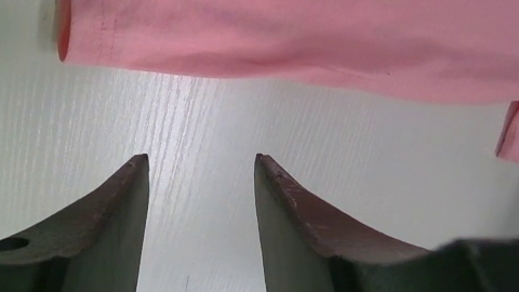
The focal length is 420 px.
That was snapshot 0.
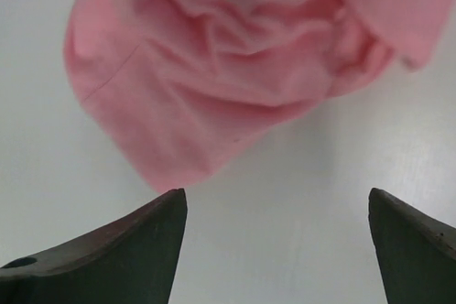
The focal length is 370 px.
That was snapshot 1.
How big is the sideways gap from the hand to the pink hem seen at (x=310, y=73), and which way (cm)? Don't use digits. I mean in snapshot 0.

right: seven centimetres

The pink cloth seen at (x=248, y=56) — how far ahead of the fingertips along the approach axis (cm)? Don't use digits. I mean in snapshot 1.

ten centimetres

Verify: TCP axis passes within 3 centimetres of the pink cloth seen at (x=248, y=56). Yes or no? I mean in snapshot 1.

yes

